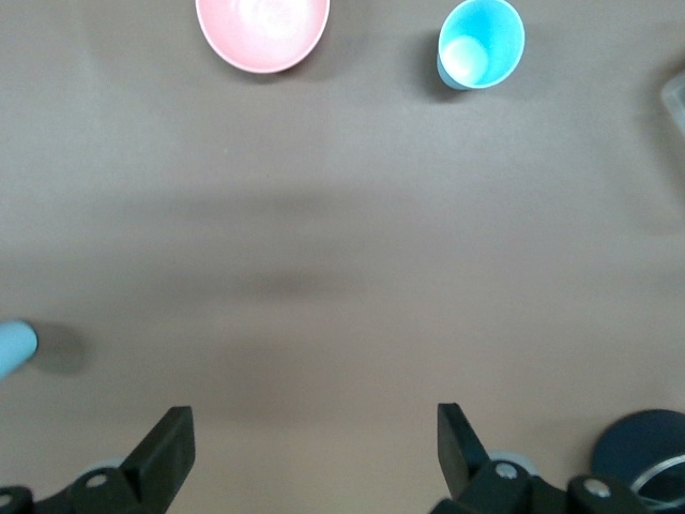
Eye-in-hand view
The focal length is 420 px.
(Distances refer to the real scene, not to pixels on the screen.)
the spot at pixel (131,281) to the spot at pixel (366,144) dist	14.0 in
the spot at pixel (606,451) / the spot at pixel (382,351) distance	12.3 in
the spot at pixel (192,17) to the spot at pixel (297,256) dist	11.7 in
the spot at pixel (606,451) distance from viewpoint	20.7 in
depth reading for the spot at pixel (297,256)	20.5 in
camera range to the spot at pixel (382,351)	21.3 in
